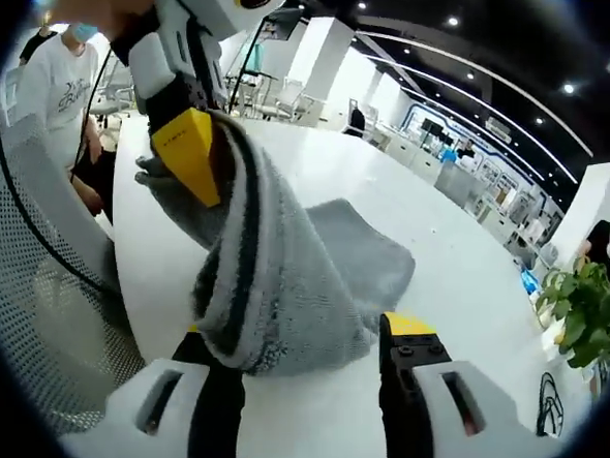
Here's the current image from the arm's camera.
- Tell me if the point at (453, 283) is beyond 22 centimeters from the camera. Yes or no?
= Yes
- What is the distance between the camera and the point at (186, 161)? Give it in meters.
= 0.085
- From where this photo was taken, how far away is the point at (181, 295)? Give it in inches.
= 6.8
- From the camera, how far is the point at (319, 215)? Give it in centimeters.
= 32.5
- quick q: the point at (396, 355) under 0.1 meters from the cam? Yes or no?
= Yes
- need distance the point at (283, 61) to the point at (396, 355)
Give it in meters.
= 5.362
